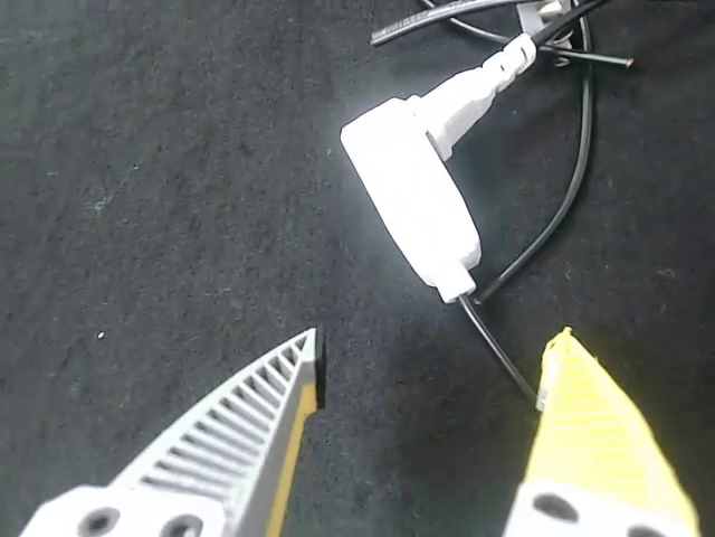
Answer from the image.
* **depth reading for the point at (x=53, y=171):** 204 millimeters.
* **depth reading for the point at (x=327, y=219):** 169 millimeters.
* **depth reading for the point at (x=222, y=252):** 176 millimeters.
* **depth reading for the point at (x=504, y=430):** 140 millimeters.
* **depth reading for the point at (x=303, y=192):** 174 millimeters.
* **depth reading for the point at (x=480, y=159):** 162 millimeters.
